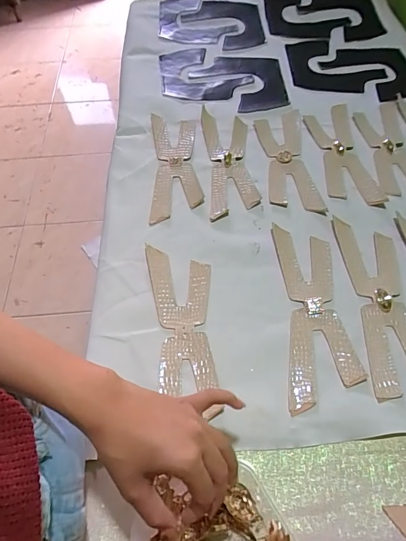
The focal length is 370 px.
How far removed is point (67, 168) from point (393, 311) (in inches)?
60.24

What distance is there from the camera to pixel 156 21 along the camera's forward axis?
31.96 inches

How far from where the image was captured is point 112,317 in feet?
1.50

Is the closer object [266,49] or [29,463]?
[29,463]

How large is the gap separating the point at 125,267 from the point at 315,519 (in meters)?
0.35

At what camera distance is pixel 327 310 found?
44.5 centimetres

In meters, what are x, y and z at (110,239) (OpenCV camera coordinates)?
(-0.131, -0.044, 0.519)

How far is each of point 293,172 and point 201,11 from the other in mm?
496

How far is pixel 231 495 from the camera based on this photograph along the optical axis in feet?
1.12

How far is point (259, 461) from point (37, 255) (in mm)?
1254

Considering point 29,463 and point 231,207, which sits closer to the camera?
point 29,463

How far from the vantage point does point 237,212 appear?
53.5 cm

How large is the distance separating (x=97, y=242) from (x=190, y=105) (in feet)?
2.71

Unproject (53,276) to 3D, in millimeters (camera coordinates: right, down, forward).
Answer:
(-540, 22, 1333)

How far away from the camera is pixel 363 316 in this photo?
1.448 feet

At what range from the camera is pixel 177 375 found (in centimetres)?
41.8

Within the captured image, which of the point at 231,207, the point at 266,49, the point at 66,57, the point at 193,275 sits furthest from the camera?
the point at 66,57

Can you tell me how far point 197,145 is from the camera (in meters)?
0.61

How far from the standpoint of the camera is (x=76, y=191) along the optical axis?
5.001ft

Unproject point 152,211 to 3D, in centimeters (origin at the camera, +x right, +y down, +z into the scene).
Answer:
(-7.4, -8.6, 53.8)

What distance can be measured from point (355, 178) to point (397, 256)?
0.14 metres

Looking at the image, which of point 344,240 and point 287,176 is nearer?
point 344,240

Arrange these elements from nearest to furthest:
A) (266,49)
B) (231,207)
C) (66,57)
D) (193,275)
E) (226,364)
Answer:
1. (226,364)
2. (193,275)
3. (231,207)
4. (266,49)
5. (66,57)
